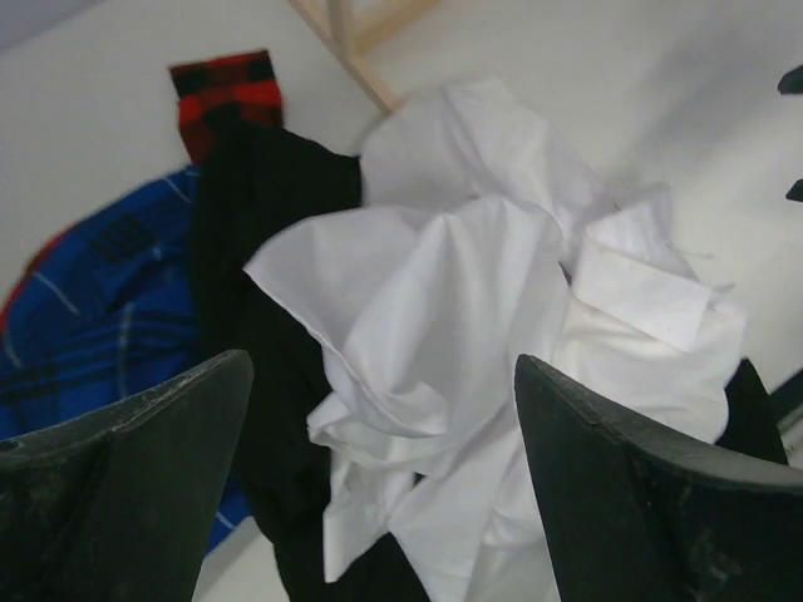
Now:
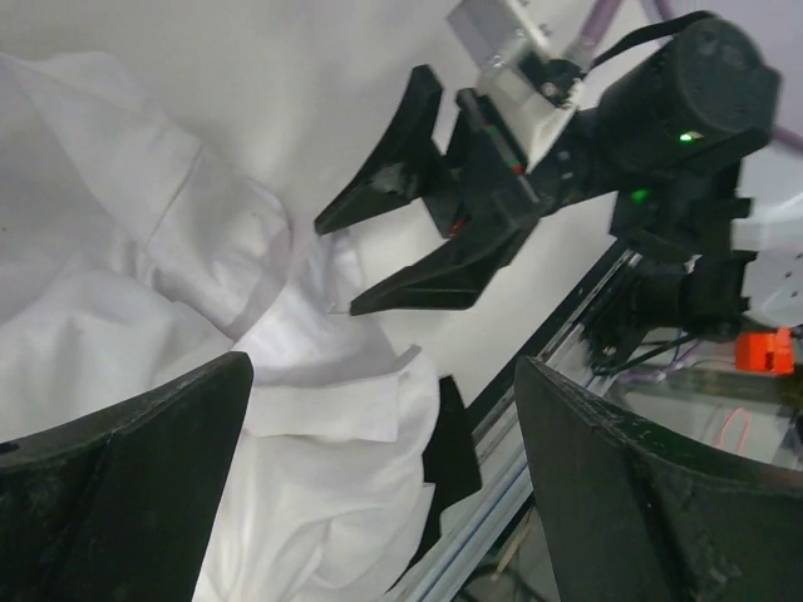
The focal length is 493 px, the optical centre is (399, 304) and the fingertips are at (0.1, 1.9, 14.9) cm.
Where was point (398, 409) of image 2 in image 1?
[700, 327]
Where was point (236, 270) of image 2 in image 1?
[573, 212]
